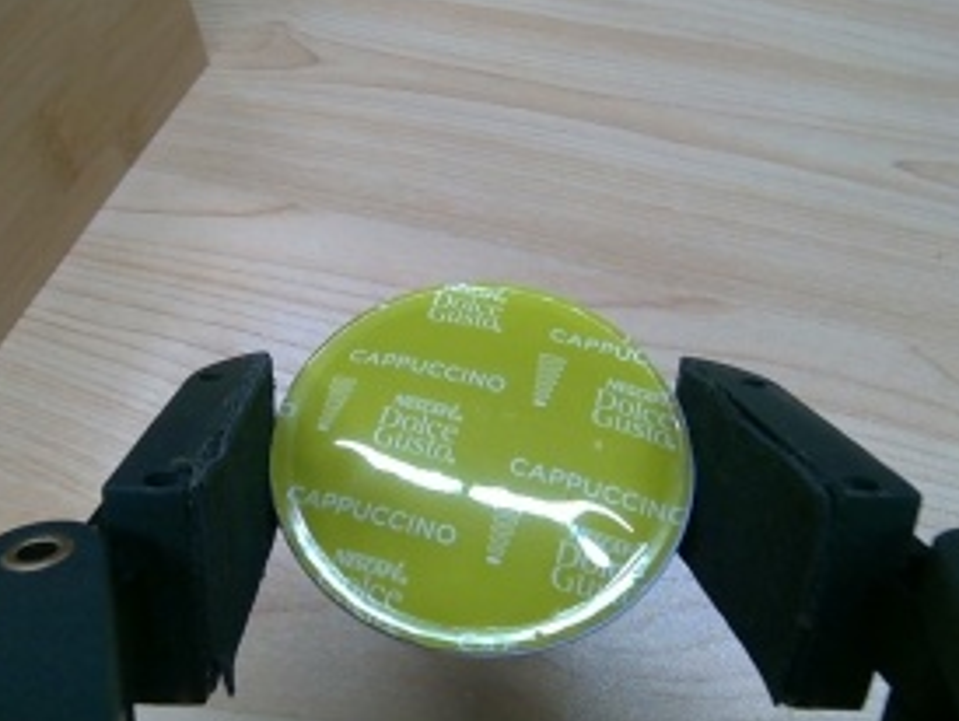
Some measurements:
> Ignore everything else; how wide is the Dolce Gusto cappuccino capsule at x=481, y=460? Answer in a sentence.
To grasp the Dolce Gusto cappuccino capsule at x=481, y=460, the gripper must open about 4.6 cm.
